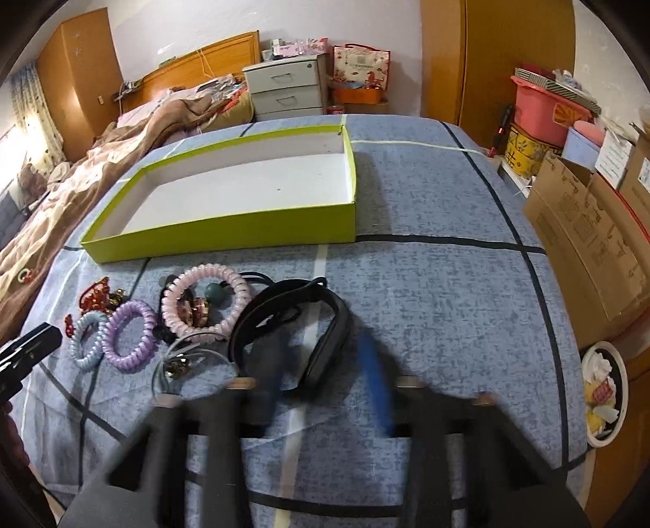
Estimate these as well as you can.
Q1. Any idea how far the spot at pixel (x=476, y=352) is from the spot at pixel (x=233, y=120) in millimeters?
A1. 1327 mm

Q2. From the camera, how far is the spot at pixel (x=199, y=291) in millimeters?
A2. 156 mm

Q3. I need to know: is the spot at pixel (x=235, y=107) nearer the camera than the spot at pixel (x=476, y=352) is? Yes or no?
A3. No

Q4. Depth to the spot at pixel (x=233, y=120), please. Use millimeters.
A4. 1024 mm

